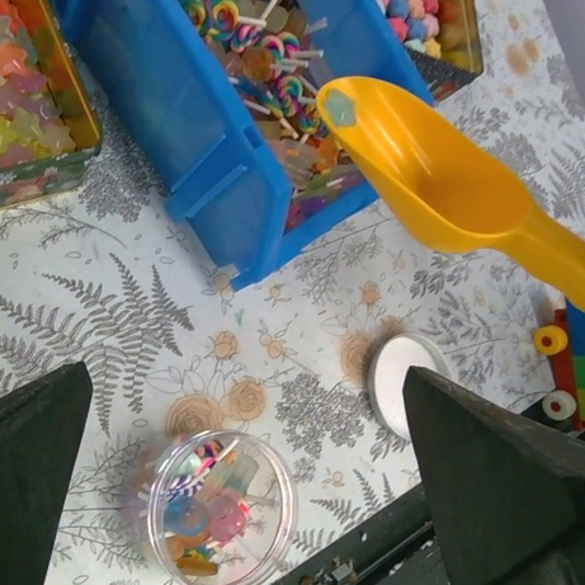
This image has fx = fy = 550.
Prompt: What's the distance from the claw tips to the yellow scoop? In millimeters, please. Digits only.
Response: 190

Prompt: Tell me the sideways distance I'd have to cover to line up with the round pale lid. In millimeters, please. Digits only. Positive means right.
Response: 133

Prompt: need to line the fingers up with the blue bin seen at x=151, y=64, which way, left or right?
Response: left

Prompt: Tool tip moves 85 mm along its heading. Still short of the round pale lid afterwards?
Response: yes

Prompt: Depth estimate for the blue bin, please. In millimeters, please. Digits only.
Response: 300

